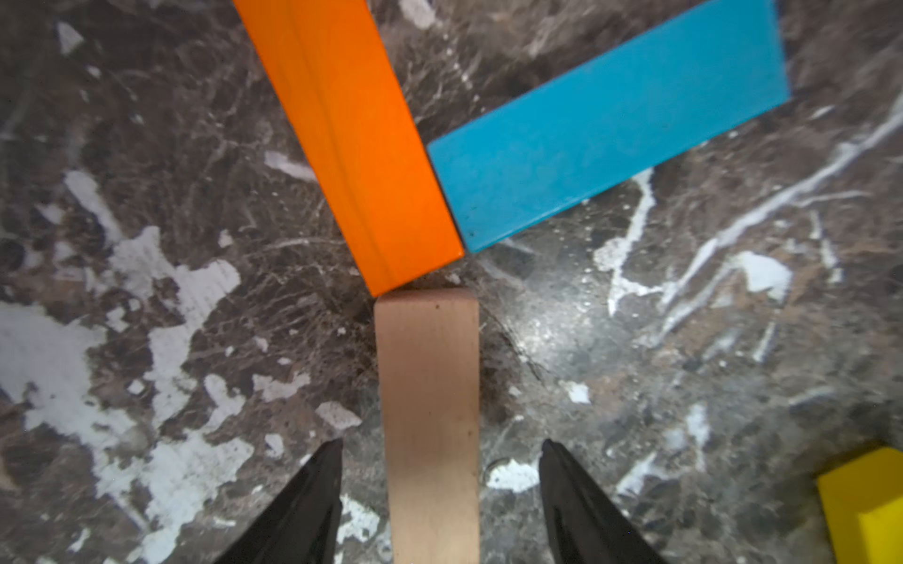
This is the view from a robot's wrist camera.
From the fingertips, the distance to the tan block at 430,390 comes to 21mm.
